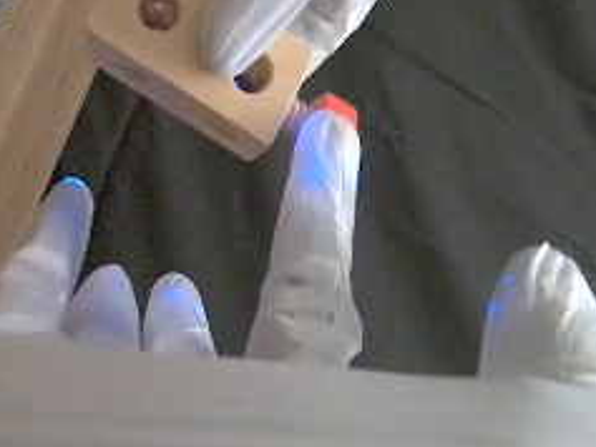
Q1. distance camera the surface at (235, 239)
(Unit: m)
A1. 0.624

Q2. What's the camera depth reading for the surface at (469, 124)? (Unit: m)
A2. 0.692

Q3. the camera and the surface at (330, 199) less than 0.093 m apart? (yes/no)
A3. No.

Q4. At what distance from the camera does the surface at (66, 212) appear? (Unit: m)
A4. 0.147

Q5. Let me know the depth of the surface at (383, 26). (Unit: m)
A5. 0.671

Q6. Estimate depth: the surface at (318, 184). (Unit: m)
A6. 0.146

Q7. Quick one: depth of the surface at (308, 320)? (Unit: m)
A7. 0.127

